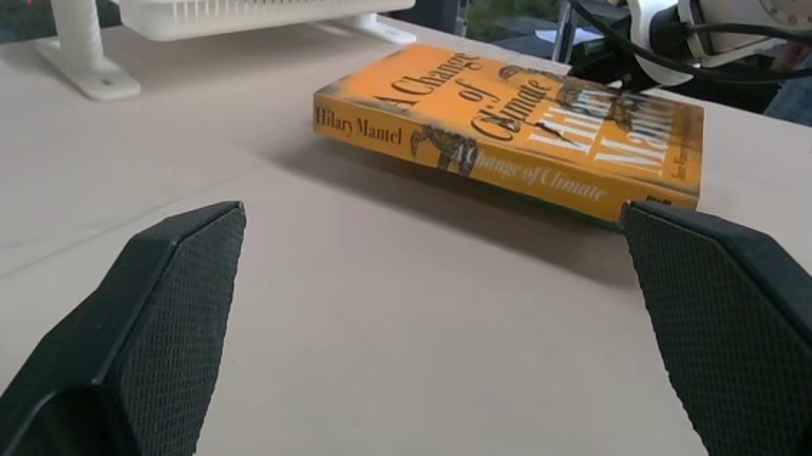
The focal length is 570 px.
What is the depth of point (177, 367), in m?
0.07
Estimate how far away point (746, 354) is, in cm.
6.9
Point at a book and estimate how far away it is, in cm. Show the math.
Location: (584, 146)
Opposite edges: (322, 89), (701, 174)
Size in the image = √((701 - 322)² + (174 - 89)²) = 388 px
Real size ≈ 24.2 cm
Depth = focal length · real size / size in the image = 570 · 24.2 / 388 = 35.6 cm
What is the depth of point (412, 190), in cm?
40.5
